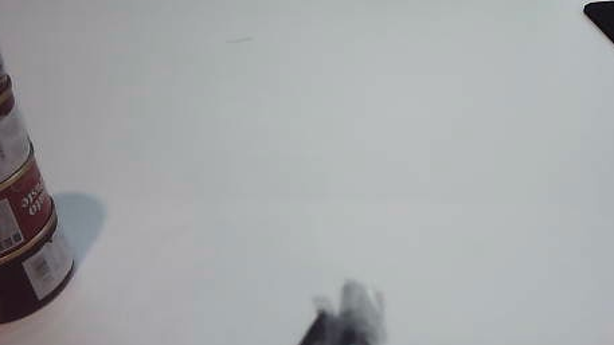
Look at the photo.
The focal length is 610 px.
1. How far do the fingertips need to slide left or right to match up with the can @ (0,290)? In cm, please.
left: 17
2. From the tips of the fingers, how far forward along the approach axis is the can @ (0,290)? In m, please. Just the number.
0.12
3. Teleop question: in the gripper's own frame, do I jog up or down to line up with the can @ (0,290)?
down
